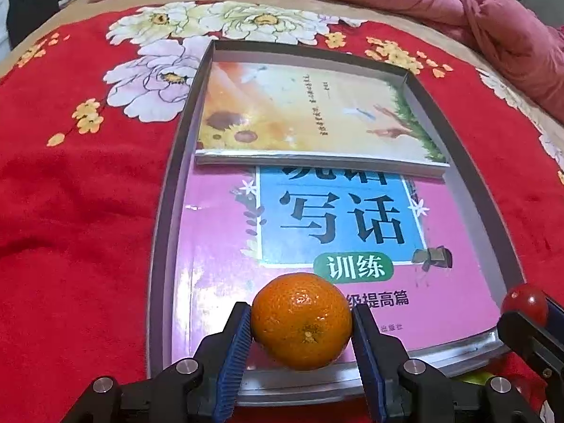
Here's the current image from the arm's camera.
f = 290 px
Suppose the tomato at <527, 299> stays put and the orange at <300, 316> gets nudged away from it. Seen from the camera, does the orange at <300, 316> slide left or right?
left

Seen from in front of a backlit sign showing this photo, does the orange at <300, 316> appear to the left or right of the tomato at <527, 299>?
left

